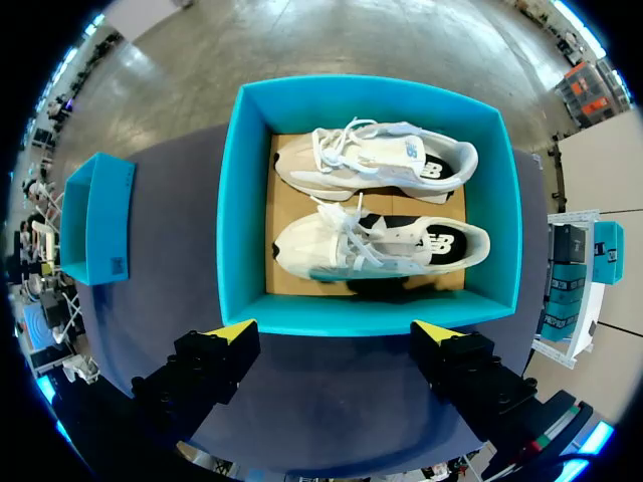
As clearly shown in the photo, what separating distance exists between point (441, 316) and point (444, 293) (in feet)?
0.390

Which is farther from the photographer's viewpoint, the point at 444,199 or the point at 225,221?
the point at 444,199

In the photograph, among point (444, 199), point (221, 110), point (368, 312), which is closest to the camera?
point (368, 312)

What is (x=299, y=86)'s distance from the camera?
20.9cm

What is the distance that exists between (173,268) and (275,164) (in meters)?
0.305

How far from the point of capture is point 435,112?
23.7cm

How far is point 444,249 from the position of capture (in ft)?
0.949

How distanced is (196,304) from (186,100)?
170.2 cm

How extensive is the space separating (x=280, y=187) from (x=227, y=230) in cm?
14.9

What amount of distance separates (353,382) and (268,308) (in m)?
0.232

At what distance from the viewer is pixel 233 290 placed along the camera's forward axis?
0.720ft

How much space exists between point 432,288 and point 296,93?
0.368 metres

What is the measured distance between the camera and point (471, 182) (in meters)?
0.306

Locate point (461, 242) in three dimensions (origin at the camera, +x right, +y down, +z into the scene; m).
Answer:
(0.194, -0.007, 0.284)

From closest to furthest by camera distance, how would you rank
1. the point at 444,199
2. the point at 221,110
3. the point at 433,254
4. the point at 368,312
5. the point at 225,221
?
the point at 225,221
the point at 368,312
the point at 433,254
the point at 444,199
the point at 221,110

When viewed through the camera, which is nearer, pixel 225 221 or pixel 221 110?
pixel 225 221

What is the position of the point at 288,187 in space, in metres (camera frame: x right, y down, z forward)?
(-0.076, -0.098, 0.331)

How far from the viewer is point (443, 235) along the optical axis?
0.288 meters

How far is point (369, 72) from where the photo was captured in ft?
3.498

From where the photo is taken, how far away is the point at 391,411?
0.345m

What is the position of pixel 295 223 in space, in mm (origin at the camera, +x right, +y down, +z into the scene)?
(-54, -32, 285)

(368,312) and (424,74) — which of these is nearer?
(368,312)

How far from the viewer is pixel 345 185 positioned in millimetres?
277
